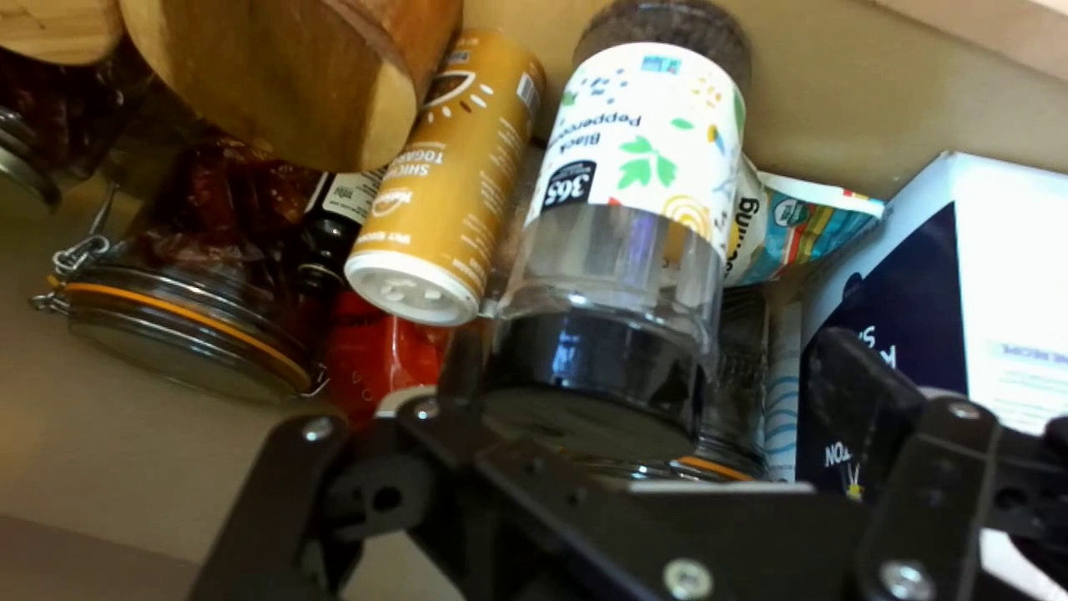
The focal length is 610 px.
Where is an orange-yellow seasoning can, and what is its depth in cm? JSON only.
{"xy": [417, 265], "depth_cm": 20.2}
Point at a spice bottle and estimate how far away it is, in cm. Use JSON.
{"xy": [610, 303], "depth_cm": 15.7}
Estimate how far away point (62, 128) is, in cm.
26.1
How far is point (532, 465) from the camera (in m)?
0.092
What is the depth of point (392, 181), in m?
0.219
